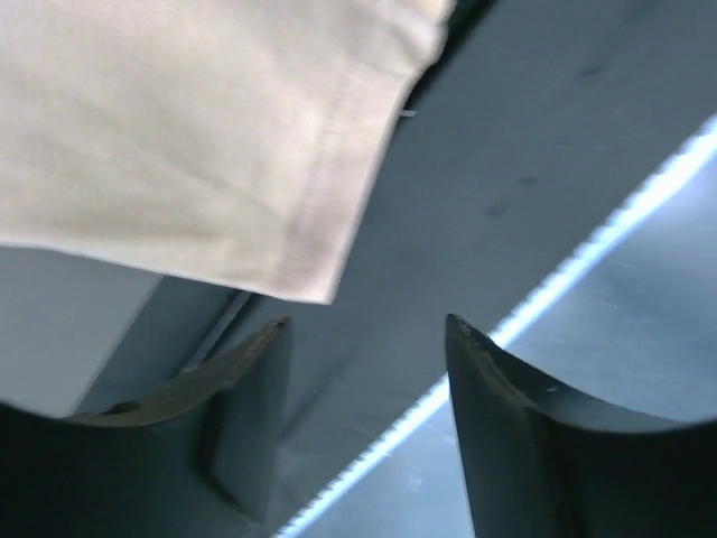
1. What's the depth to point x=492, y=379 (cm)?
9.1 cm
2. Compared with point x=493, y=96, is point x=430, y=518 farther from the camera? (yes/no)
Yes
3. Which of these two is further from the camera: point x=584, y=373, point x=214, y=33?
Point x=584, y=373
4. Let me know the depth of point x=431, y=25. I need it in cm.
14.3 cm
